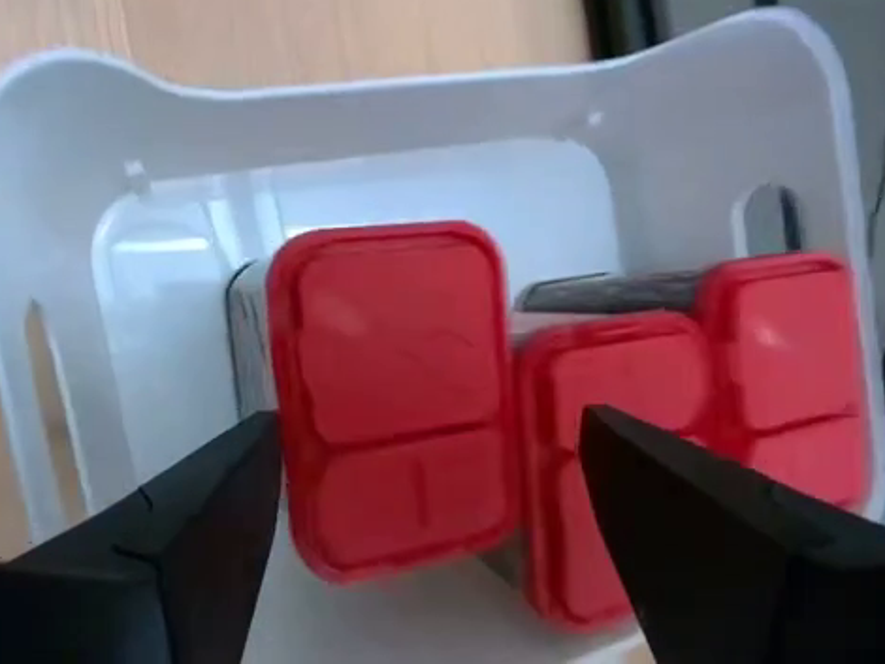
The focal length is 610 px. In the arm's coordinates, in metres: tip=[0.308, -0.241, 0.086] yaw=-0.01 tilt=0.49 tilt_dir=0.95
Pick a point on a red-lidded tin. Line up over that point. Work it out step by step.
Red-lidded tin: at (392, 394)
Where the gripper would land: (425, 431)
Error right in the image: about -0.006 m
Error up in the image: about 0.007 m
Image right, in the arm's axes = (cos(yaw), sin(yaw)) = (cos(-0.01), sin(-0.01)) = (1.000, -0.010)
Image up, in the arm's axes = (-sin(yaw), cos(yaw)) = (0.010, 1.000)
Move = error right * image right + error up * image up = -0.006 * (1.000, -0.010) + 0.007 * (0.010, 1.000) = (-0.006, 0.007) m
Target = tip + move = (0.308, -0.241) + (-0.006, 0.007) = (0.302, -0.234) m
Distance to move = sqrt((-0.006)^2 + 0.007^2) = 0.009 m
Lined up before the move (within 0.02 m)? 0.009 < 0.02, so yes
